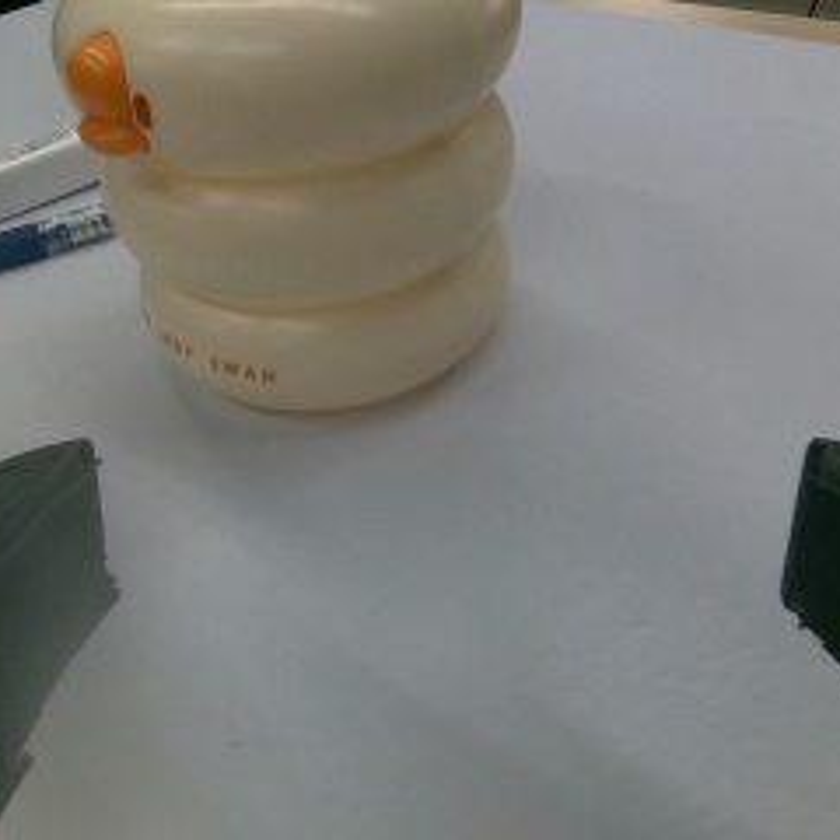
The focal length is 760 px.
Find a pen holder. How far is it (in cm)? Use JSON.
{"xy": [295, 124], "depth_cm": 13.9}
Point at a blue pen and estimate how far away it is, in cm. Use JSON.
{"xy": [36, 239], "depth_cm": 26.3}
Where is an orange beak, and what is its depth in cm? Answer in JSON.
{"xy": [120, 113], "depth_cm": 14.1}
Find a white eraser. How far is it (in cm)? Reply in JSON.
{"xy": [33, 173], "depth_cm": 28.6}
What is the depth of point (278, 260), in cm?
15.8
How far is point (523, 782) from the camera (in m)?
0.128
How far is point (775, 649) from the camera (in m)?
0.141
